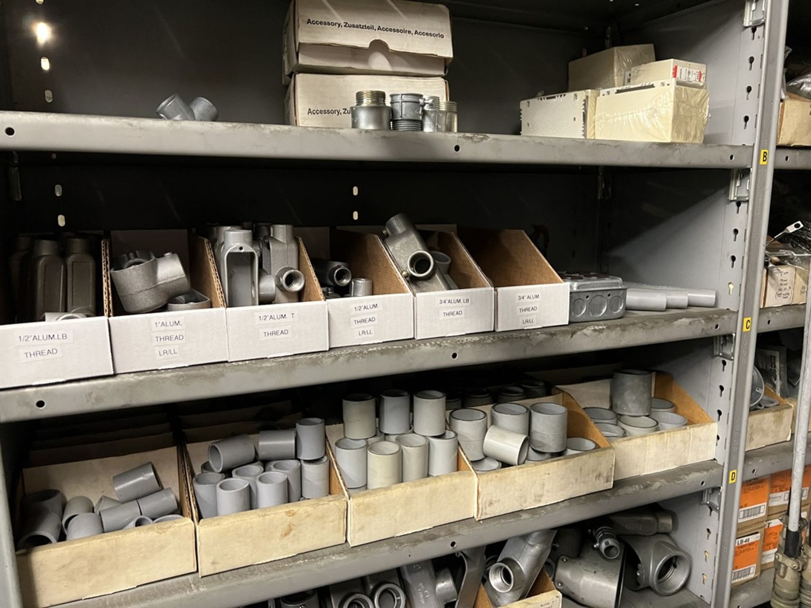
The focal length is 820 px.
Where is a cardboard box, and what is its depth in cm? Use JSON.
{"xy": [264, 525], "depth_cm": 85.5}
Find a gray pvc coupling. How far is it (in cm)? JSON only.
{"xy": [548, 427], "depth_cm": 97.8}
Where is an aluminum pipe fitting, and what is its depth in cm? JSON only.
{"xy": [148, 280], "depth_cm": 81.2}
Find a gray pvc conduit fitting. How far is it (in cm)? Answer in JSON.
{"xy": [655, 564], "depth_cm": 113.1}
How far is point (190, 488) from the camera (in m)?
0.88
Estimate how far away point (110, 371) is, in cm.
76.7
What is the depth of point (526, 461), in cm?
98.8
